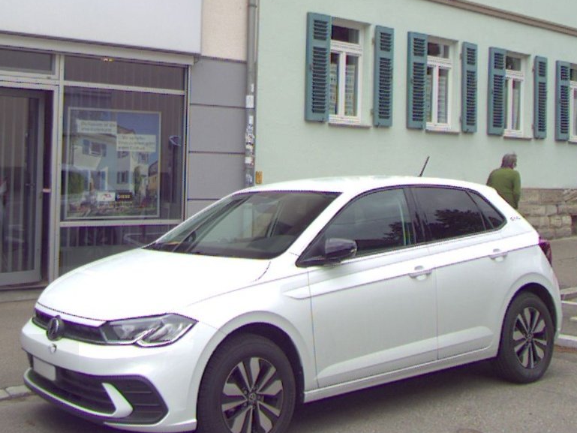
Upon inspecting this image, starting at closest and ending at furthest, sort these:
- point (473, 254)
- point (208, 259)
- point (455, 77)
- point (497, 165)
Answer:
point (208, 259), point (473, 254), point (497, 165), point (455, 77)

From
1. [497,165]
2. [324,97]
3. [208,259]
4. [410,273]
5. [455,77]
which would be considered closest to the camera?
[208,259]

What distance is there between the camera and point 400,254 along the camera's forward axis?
16.1 feet

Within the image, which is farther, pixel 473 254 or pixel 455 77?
pixel 455 77

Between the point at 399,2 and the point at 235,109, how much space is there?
3.62 metres

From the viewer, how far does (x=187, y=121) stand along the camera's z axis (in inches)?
344

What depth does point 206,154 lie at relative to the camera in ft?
29.4

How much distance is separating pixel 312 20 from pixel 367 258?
592 centimetres

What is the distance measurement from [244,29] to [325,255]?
526 cm

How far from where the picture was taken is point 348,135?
1073 cm

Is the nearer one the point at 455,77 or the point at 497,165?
the point at 497,165

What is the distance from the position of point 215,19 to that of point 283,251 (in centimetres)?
526

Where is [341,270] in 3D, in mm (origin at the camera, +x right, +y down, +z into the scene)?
(293, 298, 4537)

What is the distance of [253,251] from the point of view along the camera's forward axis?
165 inches

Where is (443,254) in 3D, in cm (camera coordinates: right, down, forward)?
(99, 23, 519)

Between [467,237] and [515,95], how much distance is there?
9303 millimetres

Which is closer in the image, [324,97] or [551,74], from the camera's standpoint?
[324,97]

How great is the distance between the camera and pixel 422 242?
5102 mm

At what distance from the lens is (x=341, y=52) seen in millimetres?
11141

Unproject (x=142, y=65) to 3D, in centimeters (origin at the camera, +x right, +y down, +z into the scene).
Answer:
(-178, -178, 887)

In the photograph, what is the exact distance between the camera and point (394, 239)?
5.07 m

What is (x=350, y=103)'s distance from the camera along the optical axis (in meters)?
10.9

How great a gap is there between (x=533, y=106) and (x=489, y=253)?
367 inches
